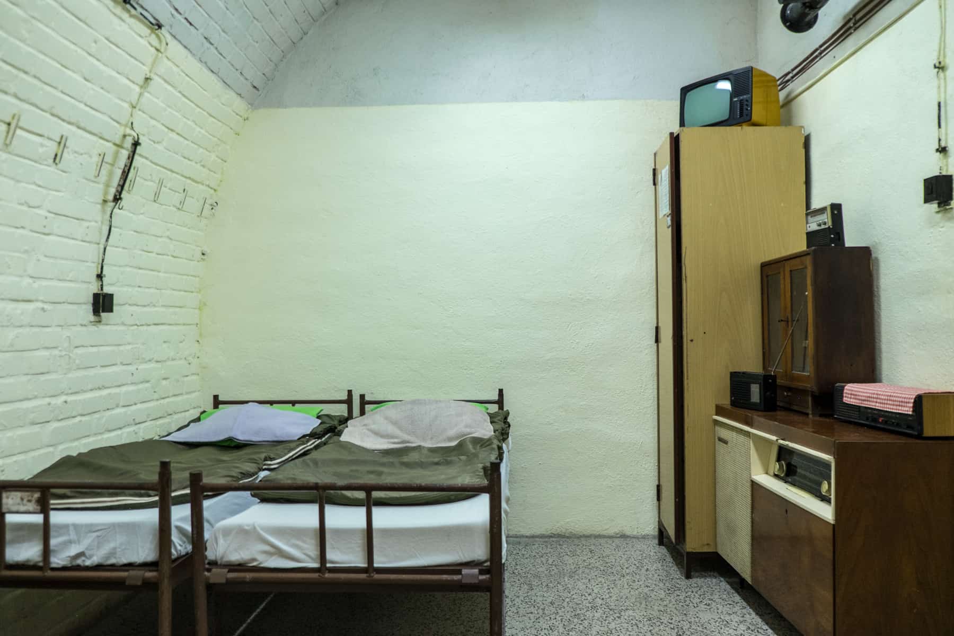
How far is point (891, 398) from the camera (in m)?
2.020
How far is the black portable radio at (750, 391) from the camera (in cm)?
262.5
